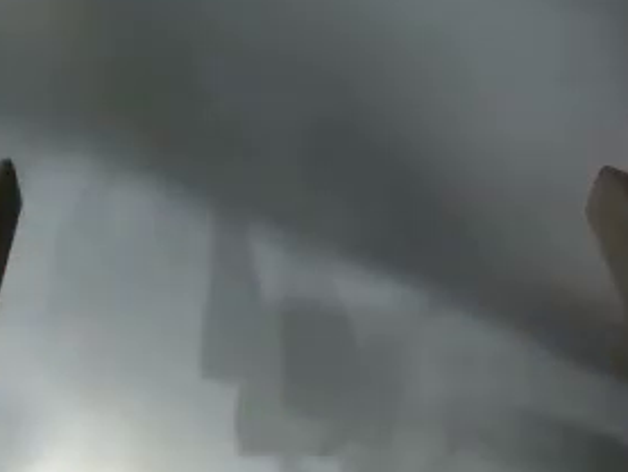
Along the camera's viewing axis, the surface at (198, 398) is 27 cm out.
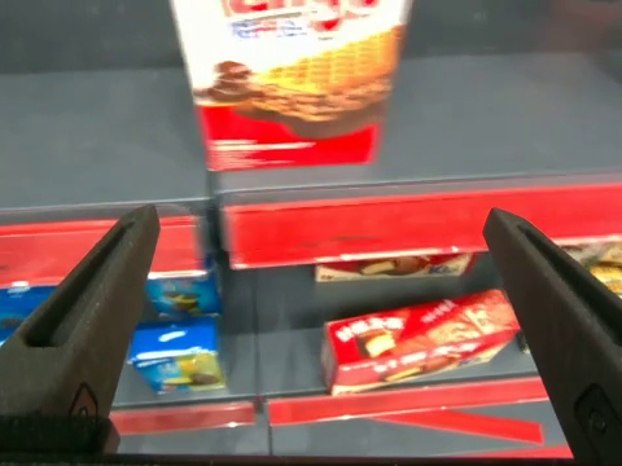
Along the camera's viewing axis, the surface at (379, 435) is 58 cm out.
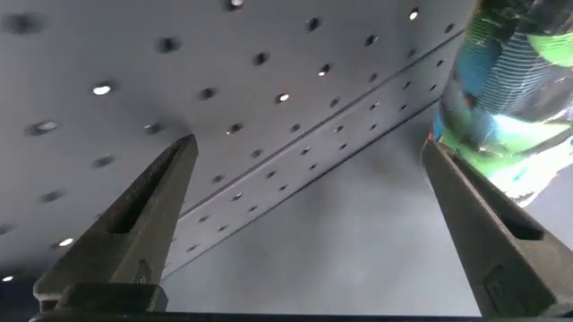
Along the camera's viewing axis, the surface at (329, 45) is 12 cm out.
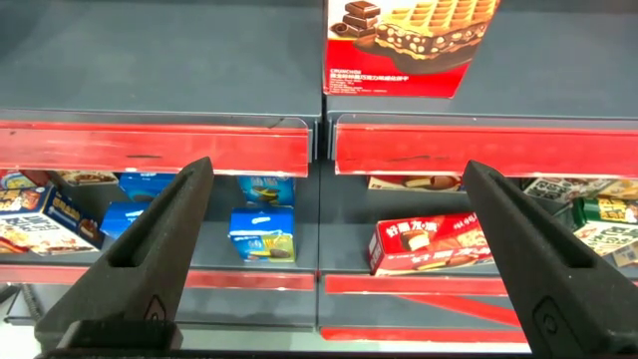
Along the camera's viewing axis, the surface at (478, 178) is 11 cm out.
